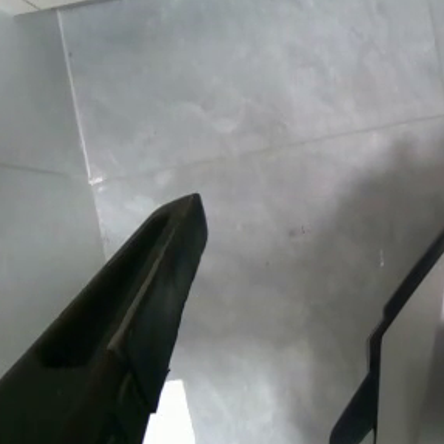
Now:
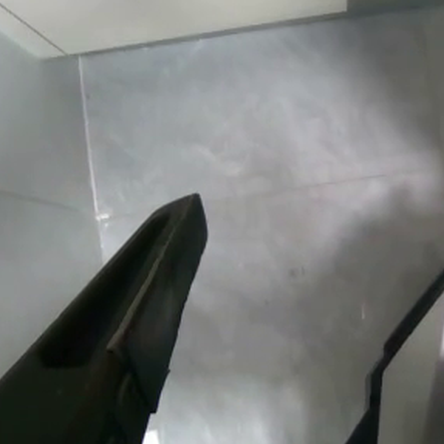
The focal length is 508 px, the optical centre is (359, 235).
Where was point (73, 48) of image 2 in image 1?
[48, 3]
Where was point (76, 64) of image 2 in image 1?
[55, 18]
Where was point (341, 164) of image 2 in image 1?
[338, 117]
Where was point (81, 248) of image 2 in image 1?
[75, 215]
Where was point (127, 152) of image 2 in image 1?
[116, 112]
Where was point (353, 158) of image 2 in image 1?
[351, 110]
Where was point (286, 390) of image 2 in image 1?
[291, 351]
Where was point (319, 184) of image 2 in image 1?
[316, 139]
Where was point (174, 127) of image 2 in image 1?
[162, 83]
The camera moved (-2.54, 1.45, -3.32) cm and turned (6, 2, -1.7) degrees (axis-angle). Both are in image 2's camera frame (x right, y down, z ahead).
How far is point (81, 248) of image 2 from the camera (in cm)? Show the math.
Same point in image 1: (75, 215)
Lens distortion: small
With the camera's turn undone = (75, 215) rotated by (-6, -2, 1.7) degrees = (51, 260)
Disparity in x = 51 − 81 = -30 px
Pixels from centre = 51 − 359 = -308 px
Depth = (focal length × move right − pixels from centre × move ahead) ÷ disparity = (508 × (-2.54) − (-308) × (-3.32)) ÷ (-30) = (-1290.32 − 1022.56) ÷ (-30) = -2312.88 ÷ (-30) = 77.1 cm
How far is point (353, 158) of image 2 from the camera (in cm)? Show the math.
Same point in image 1: (351, 110)
Lens distortion: small
With the camera's turn undone = (351, 110) rotated by (-6, -2, 1.7) degrees = (336, 165)
Disparity in x = 336 − 353 = -17 px
Pixels from centre = 336 − 359 = -23 px
Depth = (focal length × move right − pixels from centre × move ahead) ÷ disparity = (508 × (-2.54) − (-23) × (-3.32)) ÷ (-17) = (-1290.32 − 76.36) ÷ (-17) = -1366.68 ÷ (-17) = 80.4 cm
